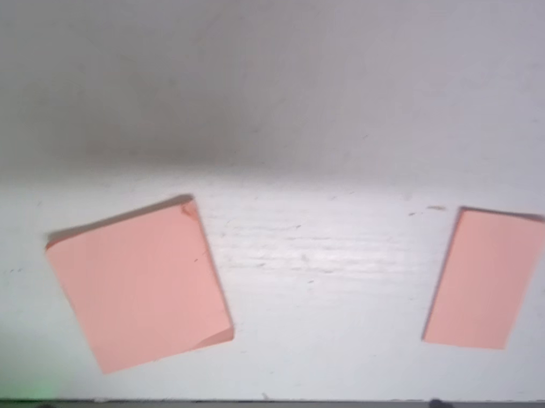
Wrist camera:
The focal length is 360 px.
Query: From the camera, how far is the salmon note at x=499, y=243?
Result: 19.9 cm
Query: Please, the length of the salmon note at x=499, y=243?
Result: 7.7 cm
